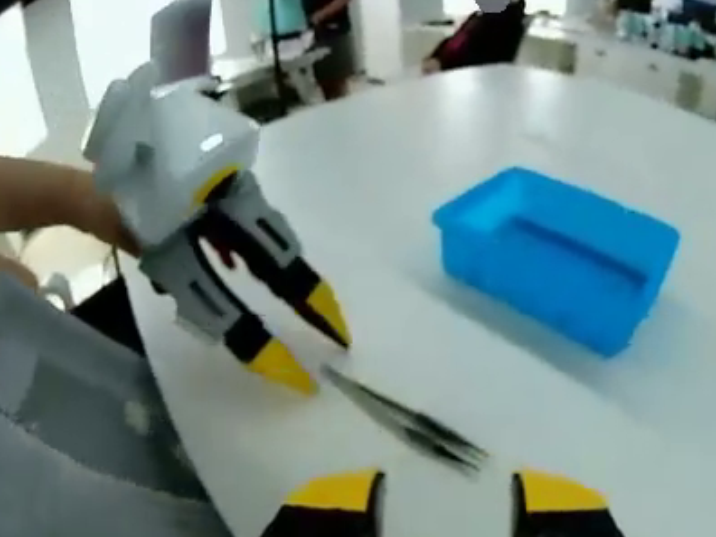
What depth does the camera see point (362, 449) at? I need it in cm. 21.2
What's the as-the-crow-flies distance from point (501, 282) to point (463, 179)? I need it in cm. 21.6
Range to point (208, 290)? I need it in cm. 20.3
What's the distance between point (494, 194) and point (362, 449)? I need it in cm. 24.5
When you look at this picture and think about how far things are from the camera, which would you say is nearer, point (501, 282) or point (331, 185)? point (501, 282)
